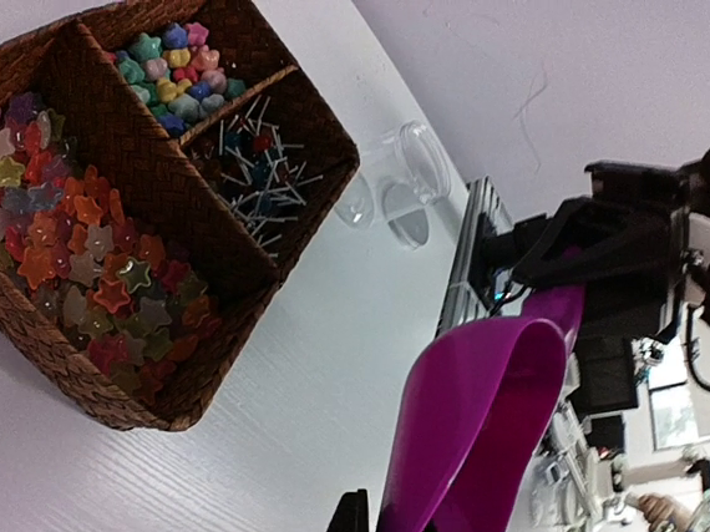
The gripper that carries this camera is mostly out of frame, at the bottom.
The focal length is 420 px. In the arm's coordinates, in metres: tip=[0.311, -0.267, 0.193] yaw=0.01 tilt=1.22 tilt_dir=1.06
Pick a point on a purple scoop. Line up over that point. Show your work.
Purple scoop: at (482, 391)
Spot straight below the gripper: (115, 482)
Gap right in the image ~ 0.000 m
Gap up in the image ~ 0.026 m
Image right, in the arm's axes = (cos(yaw), sin(yaw)) = (cos(0.01), sin(0.01)) = (1.000, 0.010)
Image up, in the arm's axes = (-sin(yaw), cos(yaw)) = (-0.010, 1.000)
Move = gap right * image right + gap up * image up = 0.000 * (1.000, 0.010) + 0.026 * (-0.010, 1.000) = (0.000, 0.026) m
Target = tip + move = (0.311, -0.267) + (0.000, 0.026) = (0.311, -0.241) m
Length of the move = sqrt(0.000**2 + 0.026**2) = 0.026 m
Already lined up (within 0.02 m)? 0.026 >= 0.02, so no
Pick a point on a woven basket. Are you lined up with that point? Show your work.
Woven basket: at (59, 61)
Spot straight below the gripper: (115, 482)
Gap right in the image ~ -0.127 m
Gap up in the image ~ 0.189 m
Image right, in the arm's axes = (cos(yaw), sin(yaw)) = (cos(0.01), sin(0.01)) = (1.000, 0.010)
Image up, in the arm's axes = (-sin(yaw), cos(yaw)) = (-0.010, 1.000)
Move = gap right * image right + gap up * image up = -0.127 * (1.000, 0.010) + 0.189 * (-0.010, 1.000) = (-0.129, 0.188) m
Target = tip + move = (0.311, -0.267) + (-0.129, 0.188) = (0.182, -0.079) m
Length of the move = sqrt((-0.129)**2 + 0.188**2) = 0.228 m
Lined up (within 0.02 m)? 0.228 >= 0.02, so no
